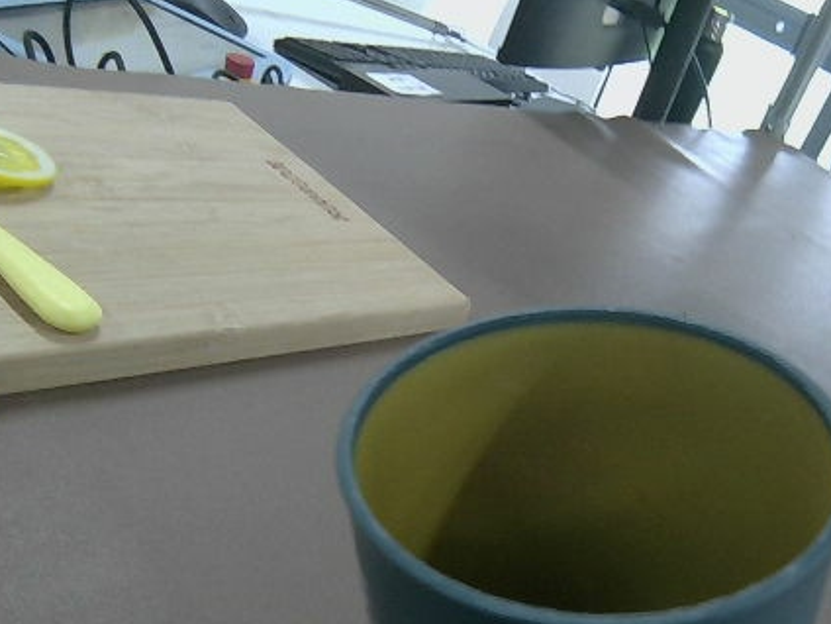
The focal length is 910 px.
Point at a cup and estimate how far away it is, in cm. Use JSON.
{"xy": [598, 499], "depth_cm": 16.9}
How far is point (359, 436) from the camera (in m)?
0.138
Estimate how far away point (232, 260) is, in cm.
41.5
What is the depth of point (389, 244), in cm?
49.4
